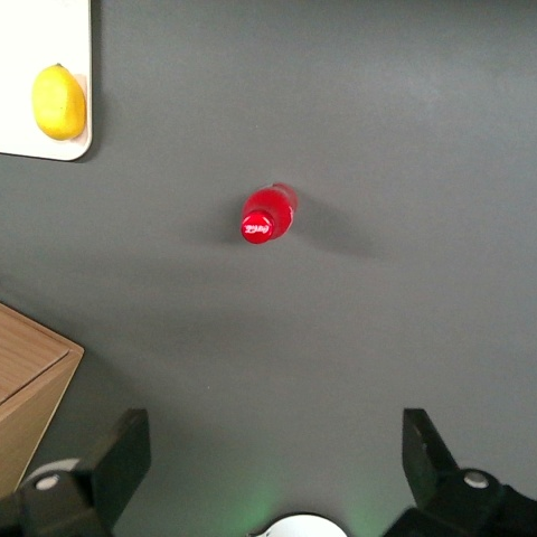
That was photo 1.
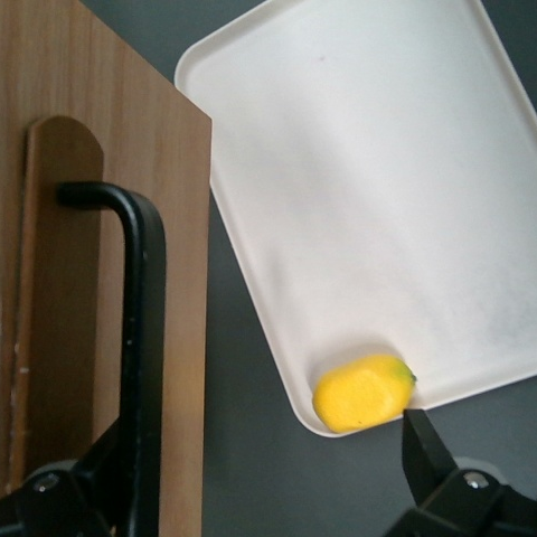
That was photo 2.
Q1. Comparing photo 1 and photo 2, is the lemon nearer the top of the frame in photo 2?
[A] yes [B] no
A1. [B] no

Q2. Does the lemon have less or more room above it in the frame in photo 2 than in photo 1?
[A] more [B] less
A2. [A] more

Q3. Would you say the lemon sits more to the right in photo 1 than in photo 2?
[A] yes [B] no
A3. [B] no

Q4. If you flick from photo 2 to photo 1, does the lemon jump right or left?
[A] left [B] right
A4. [A] left

